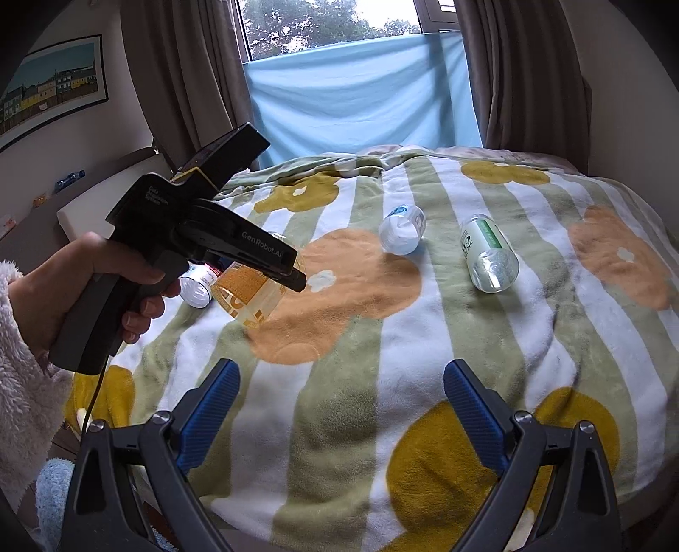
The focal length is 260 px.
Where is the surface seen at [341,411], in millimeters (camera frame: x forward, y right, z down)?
(206, 1, 103)

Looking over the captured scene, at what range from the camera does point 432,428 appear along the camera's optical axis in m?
0.186

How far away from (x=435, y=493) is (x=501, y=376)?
114 millimetres

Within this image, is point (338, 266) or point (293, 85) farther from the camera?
point (293, 85)

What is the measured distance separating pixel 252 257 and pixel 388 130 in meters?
1.165

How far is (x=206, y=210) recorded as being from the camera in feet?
0.422

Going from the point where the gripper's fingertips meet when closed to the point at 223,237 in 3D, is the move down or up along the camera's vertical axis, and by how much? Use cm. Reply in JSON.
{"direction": "up", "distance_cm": 6.7}

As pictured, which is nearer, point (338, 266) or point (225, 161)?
point (225, 161)

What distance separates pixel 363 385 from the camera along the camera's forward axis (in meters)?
0.219

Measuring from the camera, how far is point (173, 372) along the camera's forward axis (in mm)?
282

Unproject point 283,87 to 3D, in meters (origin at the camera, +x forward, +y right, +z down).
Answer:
(0.944, -0.268, -0.965)

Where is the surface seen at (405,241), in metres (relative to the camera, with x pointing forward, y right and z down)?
(0.354, 0.092, -0.068)

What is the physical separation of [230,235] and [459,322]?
0.232 meters

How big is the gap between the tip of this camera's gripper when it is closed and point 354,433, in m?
0.110

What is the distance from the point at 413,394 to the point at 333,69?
1289mm

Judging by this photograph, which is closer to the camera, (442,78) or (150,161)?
(442,78)

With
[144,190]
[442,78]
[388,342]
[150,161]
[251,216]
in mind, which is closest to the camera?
[144,190]

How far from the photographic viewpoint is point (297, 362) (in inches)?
10.67

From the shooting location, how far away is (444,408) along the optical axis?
194 mm

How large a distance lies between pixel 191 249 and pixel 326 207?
47.6cm

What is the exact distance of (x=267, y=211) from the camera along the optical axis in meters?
0.630

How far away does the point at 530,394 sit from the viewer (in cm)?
17.5

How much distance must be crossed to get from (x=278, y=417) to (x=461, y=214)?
17.73 inches

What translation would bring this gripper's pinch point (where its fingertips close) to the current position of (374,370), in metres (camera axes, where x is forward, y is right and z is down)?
(0.101, 0.031, 0.037)

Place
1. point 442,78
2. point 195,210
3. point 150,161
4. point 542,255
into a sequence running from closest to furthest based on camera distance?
point 195,210 < point 542,255 < point 442,78 < point 150,161

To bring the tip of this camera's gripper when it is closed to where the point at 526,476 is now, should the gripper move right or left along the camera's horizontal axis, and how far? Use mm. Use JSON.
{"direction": "right", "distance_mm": 49}

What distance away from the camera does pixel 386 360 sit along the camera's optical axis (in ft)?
0.779
